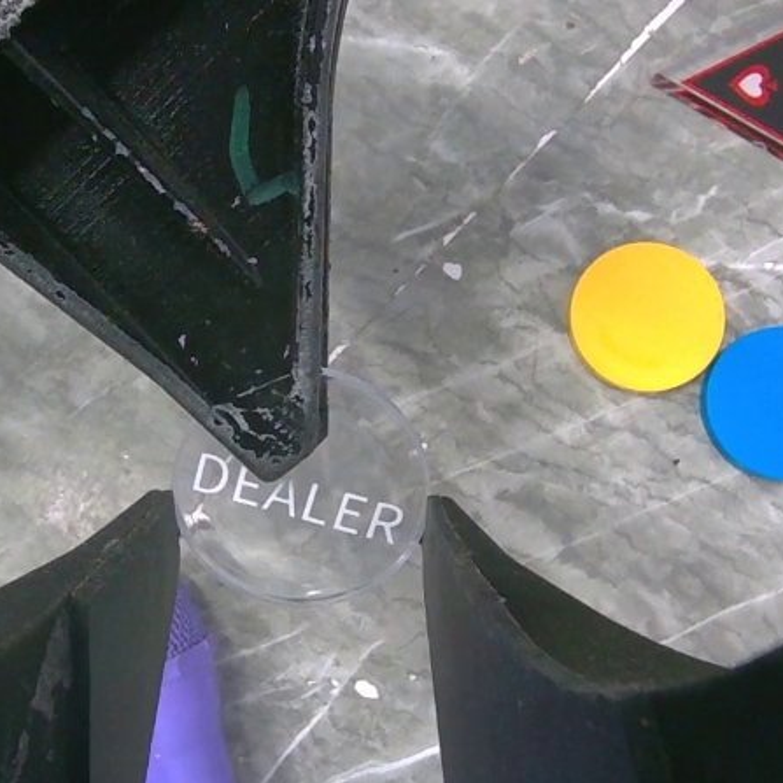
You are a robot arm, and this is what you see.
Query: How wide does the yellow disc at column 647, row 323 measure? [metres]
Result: 0.049 m
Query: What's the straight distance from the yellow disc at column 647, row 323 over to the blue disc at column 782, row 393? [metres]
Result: 0.048 m
